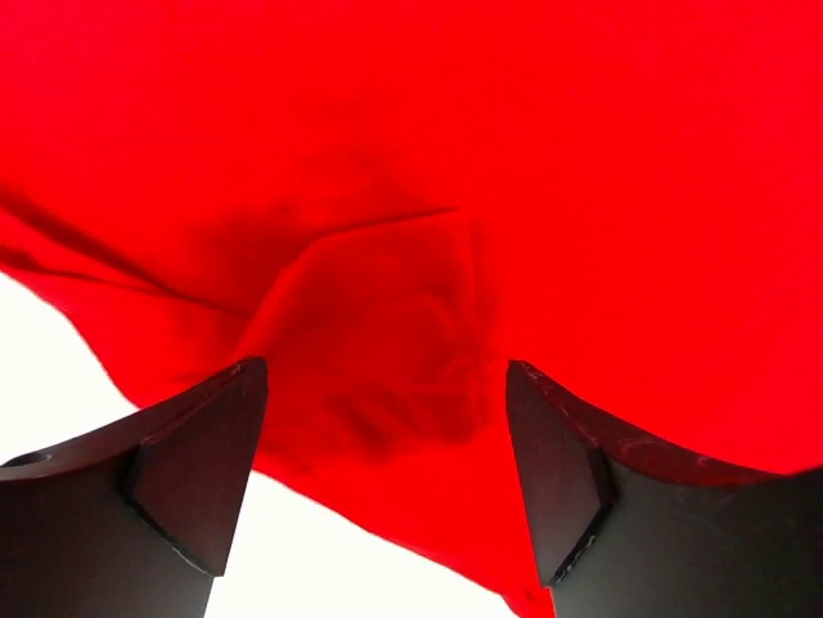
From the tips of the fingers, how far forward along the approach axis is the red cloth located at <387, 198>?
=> ~0.045 meters
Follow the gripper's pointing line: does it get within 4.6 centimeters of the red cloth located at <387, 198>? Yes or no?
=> yes
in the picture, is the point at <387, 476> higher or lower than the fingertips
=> lower
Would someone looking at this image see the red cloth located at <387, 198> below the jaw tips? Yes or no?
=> no
